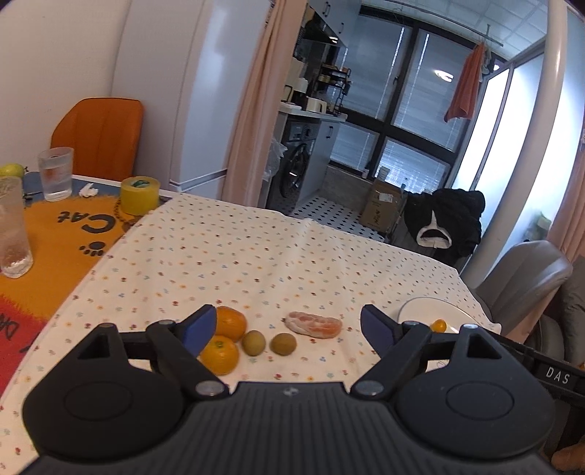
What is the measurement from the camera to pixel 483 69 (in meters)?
1.458

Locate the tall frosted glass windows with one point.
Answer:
(493, 155)

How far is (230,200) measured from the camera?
131.3cm

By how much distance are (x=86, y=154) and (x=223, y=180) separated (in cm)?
66.8

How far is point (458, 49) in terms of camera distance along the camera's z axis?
1.814 m

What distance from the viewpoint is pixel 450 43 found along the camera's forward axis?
1823 mm

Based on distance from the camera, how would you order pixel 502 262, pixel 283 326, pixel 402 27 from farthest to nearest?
pixel 402 27 > pixel 502 262 > pixel 283 326

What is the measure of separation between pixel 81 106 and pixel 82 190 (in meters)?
0.738

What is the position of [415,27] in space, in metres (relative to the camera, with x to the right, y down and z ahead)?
(1.277, -2.226, 1.897)

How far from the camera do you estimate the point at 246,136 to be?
46.88 inches

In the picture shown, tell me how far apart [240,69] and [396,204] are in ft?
6.346

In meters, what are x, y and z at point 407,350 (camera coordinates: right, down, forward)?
(0.037, 0.033, 0.075)

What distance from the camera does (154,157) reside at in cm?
93.1

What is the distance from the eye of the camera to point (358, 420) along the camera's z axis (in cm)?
4.8

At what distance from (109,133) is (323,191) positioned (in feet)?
7.804

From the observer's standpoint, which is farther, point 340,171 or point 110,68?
point 340,171

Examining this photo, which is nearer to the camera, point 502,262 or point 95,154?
point 95,154

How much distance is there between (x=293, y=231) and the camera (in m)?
0.535
